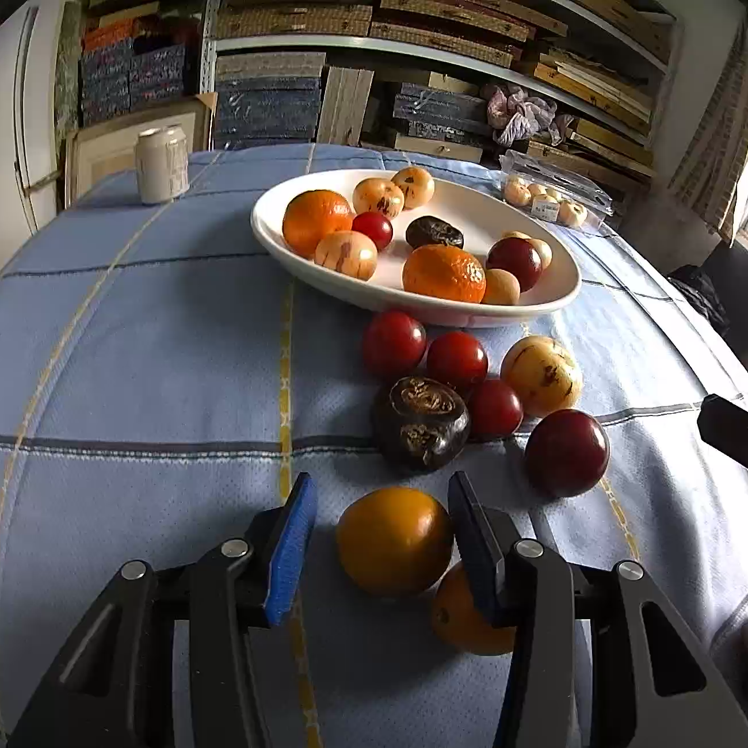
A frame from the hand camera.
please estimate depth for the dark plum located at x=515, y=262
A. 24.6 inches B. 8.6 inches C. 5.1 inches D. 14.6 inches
B.
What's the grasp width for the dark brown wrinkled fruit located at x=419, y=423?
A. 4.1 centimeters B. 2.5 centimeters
A.
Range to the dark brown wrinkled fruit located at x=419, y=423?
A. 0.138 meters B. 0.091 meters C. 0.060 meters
A.
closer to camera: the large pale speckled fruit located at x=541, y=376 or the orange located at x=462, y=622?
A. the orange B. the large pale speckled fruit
A.
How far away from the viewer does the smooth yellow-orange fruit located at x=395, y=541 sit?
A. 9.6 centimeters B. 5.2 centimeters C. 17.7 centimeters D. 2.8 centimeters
A.
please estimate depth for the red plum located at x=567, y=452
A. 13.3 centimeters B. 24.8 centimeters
A.
